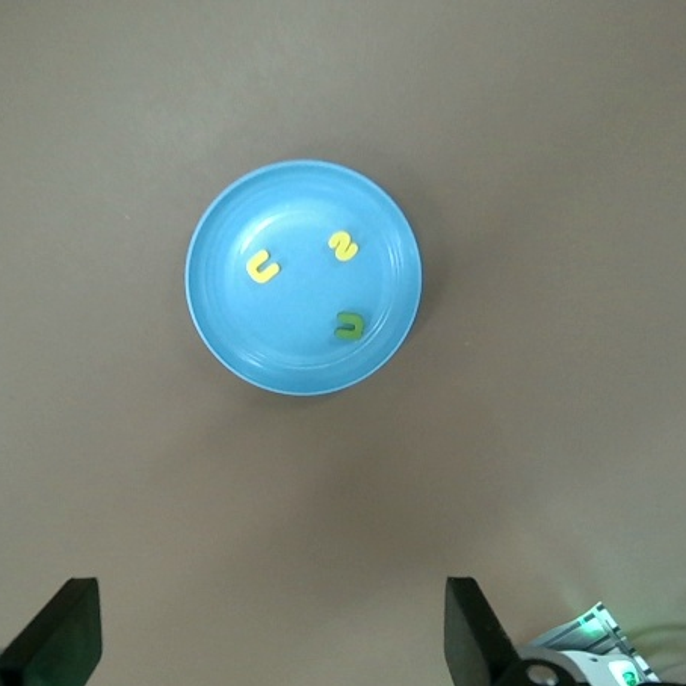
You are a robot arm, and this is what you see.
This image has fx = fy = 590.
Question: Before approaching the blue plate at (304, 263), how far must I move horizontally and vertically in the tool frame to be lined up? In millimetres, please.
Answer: 4 millimetres to the right, 123 millimetres up.

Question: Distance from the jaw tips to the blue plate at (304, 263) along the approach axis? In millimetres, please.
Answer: 353 millimetres.

